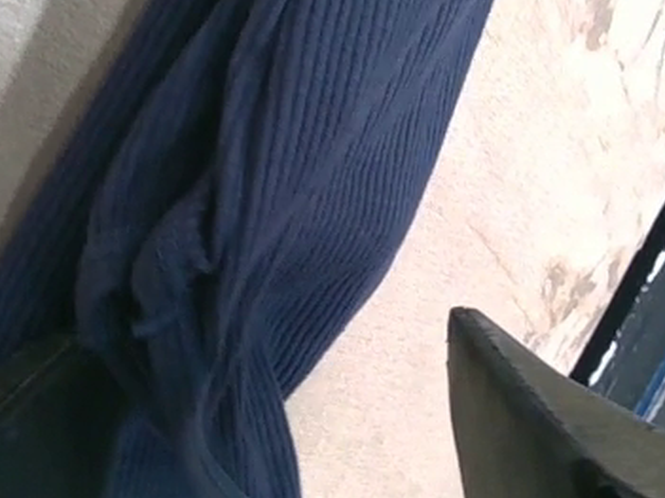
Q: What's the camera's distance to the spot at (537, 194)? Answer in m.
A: 0.241 m.
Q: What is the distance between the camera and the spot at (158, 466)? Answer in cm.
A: 14.6 cm.
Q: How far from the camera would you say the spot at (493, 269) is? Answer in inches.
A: 9.6 in.
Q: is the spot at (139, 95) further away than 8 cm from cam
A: Yes.
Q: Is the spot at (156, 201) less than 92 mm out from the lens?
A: No.
